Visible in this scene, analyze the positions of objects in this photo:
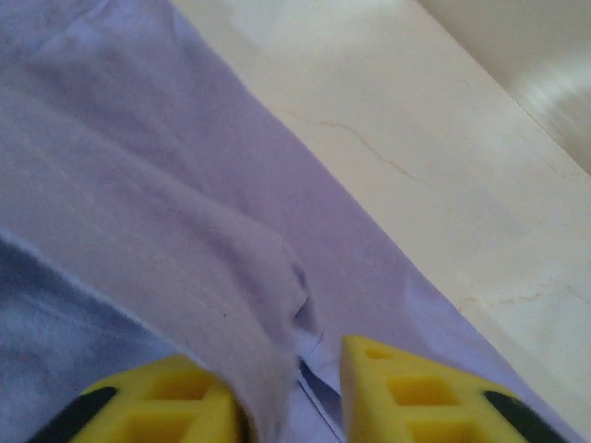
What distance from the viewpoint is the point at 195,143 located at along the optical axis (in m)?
0.193

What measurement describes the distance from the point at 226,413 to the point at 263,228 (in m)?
0.137

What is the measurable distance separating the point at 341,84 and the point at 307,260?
173 mm

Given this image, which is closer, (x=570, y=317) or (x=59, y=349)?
(x=59, y=349)

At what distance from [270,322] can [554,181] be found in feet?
1.337

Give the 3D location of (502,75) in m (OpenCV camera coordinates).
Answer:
(0.272, -0.191, 0.468)

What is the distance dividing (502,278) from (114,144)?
0.294 metres

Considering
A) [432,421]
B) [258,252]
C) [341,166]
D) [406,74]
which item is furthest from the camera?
[406,74]

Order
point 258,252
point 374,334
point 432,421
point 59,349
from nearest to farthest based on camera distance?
point 432,421
point 59,349
point 258,252
point 374,334

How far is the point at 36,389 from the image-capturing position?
13.0cm

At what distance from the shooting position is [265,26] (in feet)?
0.957

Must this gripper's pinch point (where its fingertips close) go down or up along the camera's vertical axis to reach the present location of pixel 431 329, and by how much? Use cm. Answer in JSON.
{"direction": "down", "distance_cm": 3.3}

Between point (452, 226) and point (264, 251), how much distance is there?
0.580 ft

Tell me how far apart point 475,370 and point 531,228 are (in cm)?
18.8

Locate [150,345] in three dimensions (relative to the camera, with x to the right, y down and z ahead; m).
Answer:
(-0.060, 0.052, 0.151)

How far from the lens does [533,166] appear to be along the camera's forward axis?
404 millimetres

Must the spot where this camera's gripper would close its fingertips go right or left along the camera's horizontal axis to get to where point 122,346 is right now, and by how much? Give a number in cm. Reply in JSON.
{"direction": "left", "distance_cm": 7.2}

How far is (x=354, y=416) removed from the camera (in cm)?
7.8

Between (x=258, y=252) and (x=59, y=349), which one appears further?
(x=258, y=252)

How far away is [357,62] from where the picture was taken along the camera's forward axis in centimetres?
33.2

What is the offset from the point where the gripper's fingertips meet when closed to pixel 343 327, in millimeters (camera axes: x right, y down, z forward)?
(26, 24, 104)

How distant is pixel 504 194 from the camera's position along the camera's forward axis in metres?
0.350

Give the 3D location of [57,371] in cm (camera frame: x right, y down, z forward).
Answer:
(-8.9, 5.7, 13.5)

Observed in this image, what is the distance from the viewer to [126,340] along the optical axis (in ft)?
0.490

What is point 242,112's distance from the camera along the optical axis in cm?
21.4

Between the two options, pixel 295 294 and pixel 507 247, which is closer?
pixel 295 294

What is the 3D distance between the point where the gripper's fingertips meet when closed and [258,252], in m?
0.094
